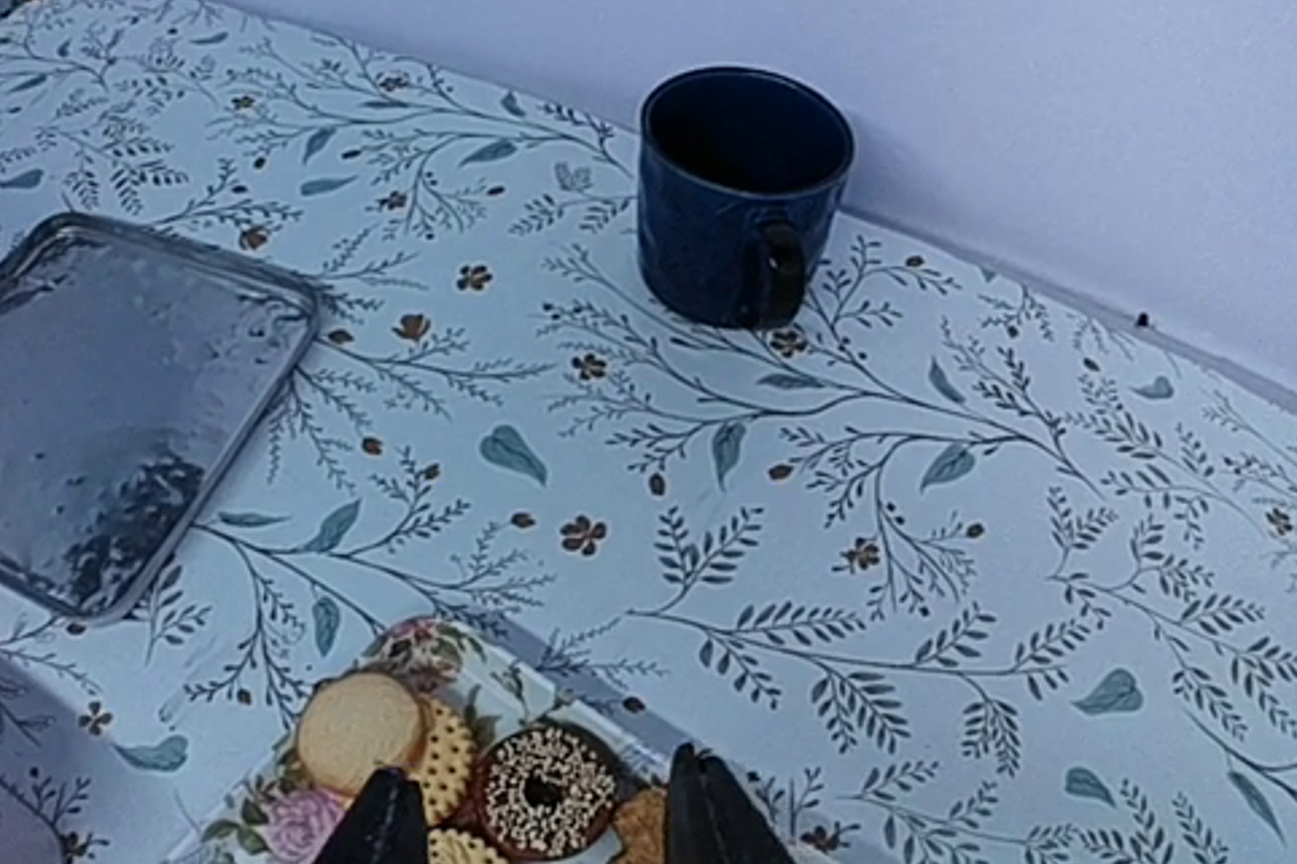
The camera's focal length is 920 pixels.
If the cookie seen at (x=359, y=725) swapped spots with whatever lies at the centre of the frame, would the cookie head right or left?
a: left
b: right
b: right
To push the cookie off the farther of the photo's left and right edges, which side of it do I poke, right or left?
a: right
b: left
b: left
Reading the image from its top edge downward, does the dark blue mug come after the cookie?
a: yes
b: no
b: no
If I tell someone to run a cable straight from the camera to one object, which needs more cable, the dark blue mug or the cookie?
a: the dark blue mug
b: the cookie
a: the dark blue mug
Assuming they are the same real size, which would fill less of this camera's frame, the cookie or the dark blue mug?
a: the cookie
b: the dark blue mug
b: the dark blue mug
